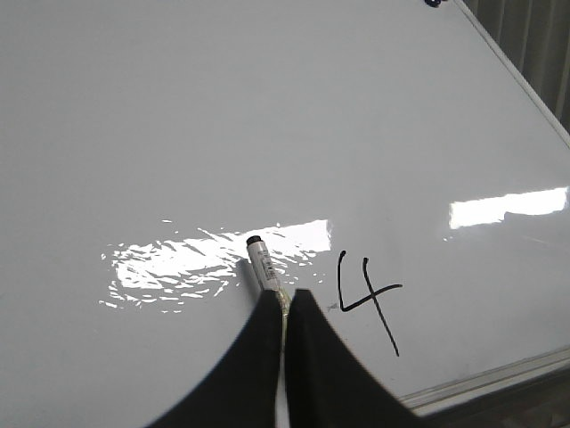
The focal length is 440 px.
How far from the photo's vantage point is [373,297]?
0.394 m

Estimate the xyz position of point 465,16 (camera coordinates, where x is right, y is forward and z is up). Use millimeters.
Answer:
(307, 758, 307)

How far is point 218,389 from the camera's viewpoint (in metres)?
0.070

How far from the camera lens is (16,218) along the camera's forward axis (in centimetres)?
33.3

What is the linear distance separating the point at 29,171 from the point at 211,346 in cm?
20.1

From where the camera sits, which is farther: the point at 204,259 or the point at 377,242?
the point at 377,242

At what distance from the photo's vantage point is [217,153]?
42.3 centimetres

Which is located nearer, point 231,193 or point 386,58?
point 231,193

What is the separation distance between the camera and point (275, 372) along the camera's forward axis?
7.8cm

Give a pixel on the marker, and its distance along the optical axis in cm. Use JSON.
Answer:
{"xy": [260, 262], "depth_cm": 34.8}

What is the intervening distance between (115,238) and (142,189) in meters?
0.050

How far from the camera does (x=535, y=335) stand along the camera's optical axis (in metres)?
0.429

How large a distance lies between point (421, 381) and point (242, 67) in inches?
14.31

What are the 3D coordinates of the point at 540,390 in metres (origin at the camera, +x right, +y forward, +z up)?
(0.236, 0.411, -0.180)

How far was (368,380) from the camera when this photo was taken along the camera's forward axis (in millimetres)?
75

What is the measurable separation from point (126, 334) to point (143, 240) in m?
0.075

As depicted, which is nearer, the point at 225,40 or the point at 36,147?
the point at 36,147

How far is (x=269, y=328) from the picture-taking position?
0.091 m
